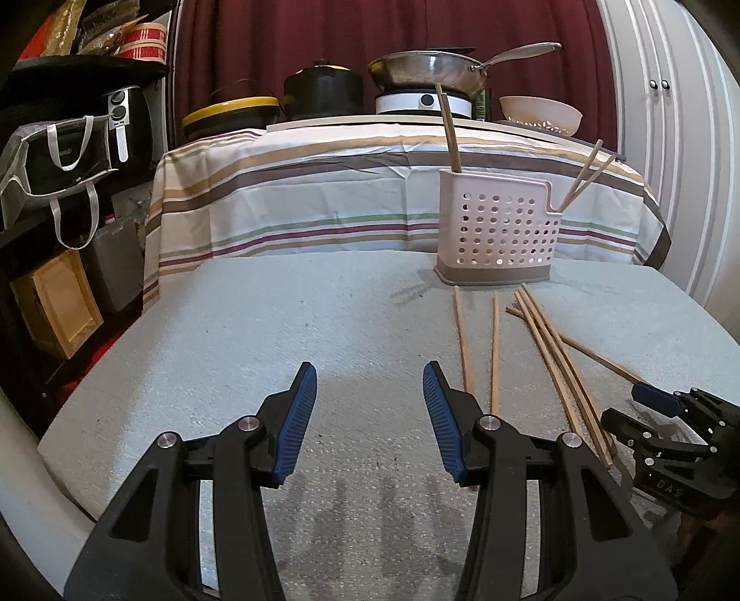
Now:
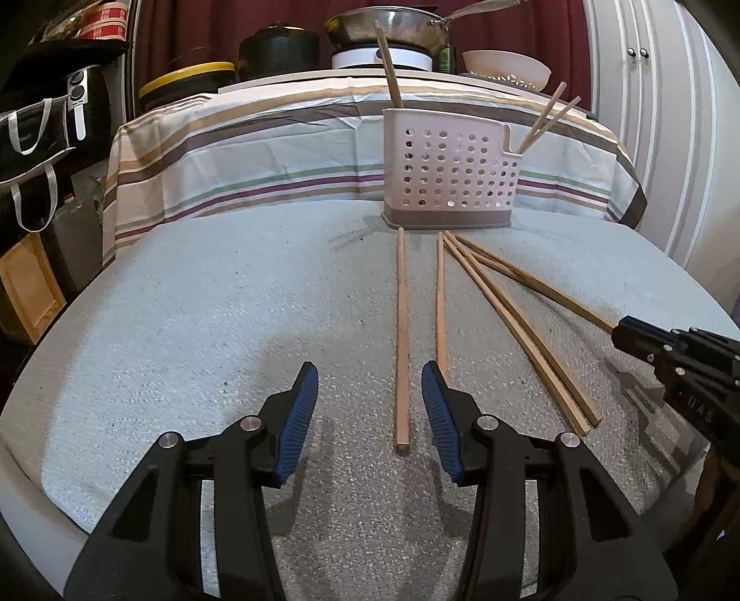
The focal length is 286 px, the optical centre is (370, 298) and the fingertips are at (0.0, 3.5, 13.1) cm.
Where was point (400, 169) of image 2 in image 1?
[456, 230]
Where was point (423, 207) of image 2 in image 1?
[475, 265]
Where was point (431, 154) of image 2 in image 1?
[484, 217]
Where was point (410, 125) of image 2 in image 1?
[467, 189]
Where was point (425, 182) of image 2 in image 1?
[478, 242]
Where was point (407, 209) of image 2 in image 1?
[461, 267]
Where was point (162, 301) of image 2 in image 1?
[233, 346]
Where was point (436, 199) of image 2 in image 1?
[487, 258]
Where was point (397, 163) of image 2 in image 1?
[453, 224]
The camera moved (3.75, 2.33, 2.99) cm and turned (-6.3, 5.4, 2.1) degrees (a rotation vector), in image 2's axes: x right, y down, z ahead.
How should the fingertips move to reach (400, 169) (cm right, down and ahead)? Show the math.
In image 1: (456, 230)
Lens distortion: too large to triangulate
Depth by eye ~ 30.3 cm
Right of the camera ~ 3.5 cm
Down from the camera ~ -14.8 cm
Offset = (right, down, depth) - fingertips = (3.5, -14.8, 30.3) - (0.0, 3.5, 13.1) = (3.5, -18.3, 17.2) cm
Would the fingertips close on that exact spot? no
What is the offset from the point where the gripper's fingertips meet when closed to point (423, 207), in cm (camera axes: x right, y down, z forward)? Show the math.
In image 1: (475, 265)
Lens distortion: too large to triangulate
Depth by eye ~ 33.0 cm
Right of the camera ~ 6.5 cm
Down from the camera ~ -11.0 cm
Offset = (right, down, depth) - fingertips = (6.5, -11.0, 33.0) - (0.0, 3.5, 13.1) = (6.5, -14.5, 19.9) cm
Would the fingertips close on that exact spot? no
